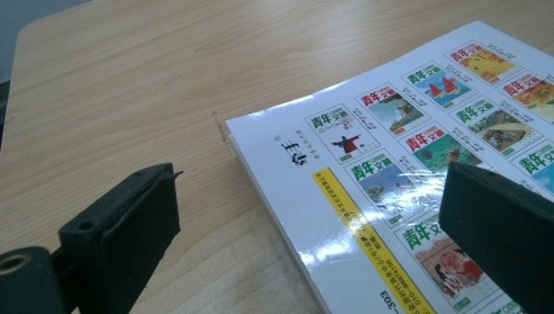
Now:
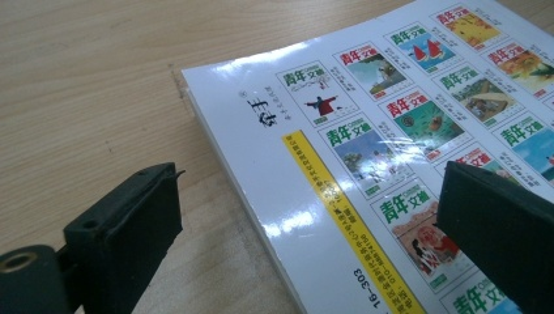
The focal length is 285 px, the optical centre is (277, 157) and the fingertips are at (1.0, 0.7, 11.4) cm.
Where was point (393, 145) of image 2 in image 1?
[414, 177]
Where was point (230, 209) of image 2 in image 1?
[269, 239]
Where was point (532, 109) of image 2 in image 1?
[550, 137]
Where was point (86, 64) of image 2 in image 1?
[147, 116]
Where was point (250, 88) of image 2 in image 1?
[283, 132]
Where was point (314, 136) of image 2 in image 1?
[340, 172]
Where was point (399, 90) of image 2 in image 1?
[417, 126]
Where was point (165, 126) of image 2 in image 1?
[211, 166]
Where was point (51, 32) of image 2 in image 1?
[119, 91]
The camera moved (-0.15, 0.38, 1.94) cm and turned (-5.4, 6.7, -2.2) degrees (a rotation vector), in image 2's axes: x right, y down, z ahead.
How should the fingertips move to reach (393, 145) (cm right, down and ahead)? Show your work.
Same point in image 1: (414, 177)
Lens distortion: small
With the camera's turn undone = (414, 177) rotated by (5.4, -6.7, 2.2) degrees = (374, 154)
Parallax in x = 374 − 393 = -19 px
Pixels from centre = 374 − 277 = 97 px
Depth = (focal length × move right − pixels from centre × move ahead) / parallax = (285 × (-0.15) − 97 × 1.94) / (-19) = (-42.75 − 188.18) / (-19) = -230.93 / (-19) = 12.2 cm
Right of the camera = (x − centre x) × depth / focal length = (393 − 277) × 12.2 / 285 = 5.0 cm
Down from the camera = (y − centre y) × depth / focal length = (145 − 157) × 12.2 / 285 = -0.5 cm
Offset = (right, down, depth) − fingertips = (5.0, -0.5, 12.2) − (1.0, 0.7, 11.4) = (4.0, -1.2, 0.8) cm
Between the fingers? maybe
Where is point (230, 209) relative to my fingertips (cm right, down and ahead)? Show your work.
Same point in image 1: (269, 239)
Lens distortion: small
With the camera's turn undone = (269, 239) rotated by (5.4, -6.7, 2.2) degrees = (233, 210)
Parallax in x = 233 − 230 = 3 px, too small to triangulate
Estimated depth ≈ 12.5 cm
Right of the camera = (x − centre x) × depth / focal length = (230 − 277) × 12.5 / 285 = -2.1 cm
Down from the camera = (y − centre y) × depth / focal length = (209 − 157) × 12.5 / 285 = 2.3 cm
Offset = (right, down, depth) − fingertips = (-2.1, 2.3, 12.5) − (1.0, 0.7, 11.4) = (-3.1, 1.6, 1.1) cm
Between the fingers? no
